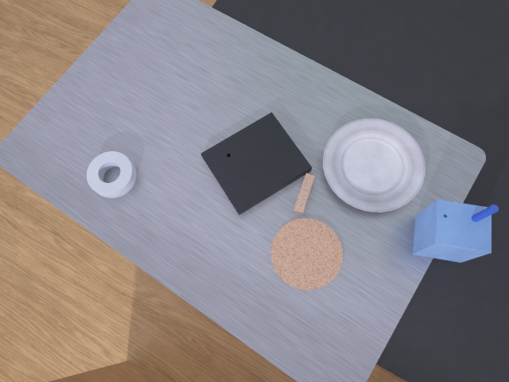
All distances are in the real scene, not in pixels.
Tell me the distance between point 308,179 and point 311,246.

0.091 m

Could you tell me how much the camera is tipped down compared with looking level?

72°

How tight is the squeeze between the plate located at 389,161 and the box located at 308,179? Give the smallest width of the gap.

0.014 m

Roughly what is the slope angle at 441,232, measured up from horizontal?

1°

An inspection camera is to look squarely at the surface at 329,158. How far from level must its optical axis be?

76°

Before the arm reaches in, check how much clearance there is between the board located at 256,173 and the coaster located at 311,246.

0.047 m

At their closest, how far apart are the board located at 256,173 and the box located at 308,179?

0.004 m

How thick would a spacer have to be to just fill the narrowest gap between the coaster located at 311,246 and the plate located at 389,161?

0.040 m

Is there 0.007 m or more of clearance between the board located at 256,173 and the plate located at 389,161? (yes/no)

yes

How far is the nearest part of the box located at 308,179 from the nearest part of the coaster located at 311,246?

0.008 m

